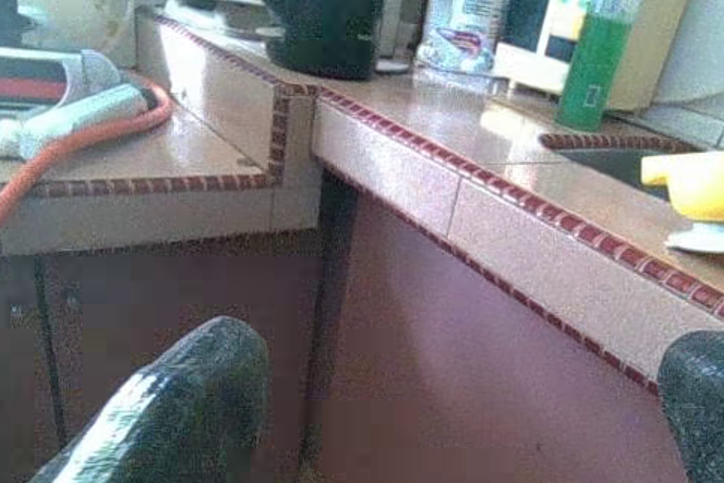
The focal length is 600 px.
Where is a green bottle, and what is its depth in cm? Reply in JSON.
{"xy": [613, 2], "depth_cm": 70.3}
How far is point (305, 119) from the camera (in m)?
0.69
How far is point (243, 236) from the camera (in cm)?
72.6
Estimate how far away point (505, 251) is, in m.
0.49
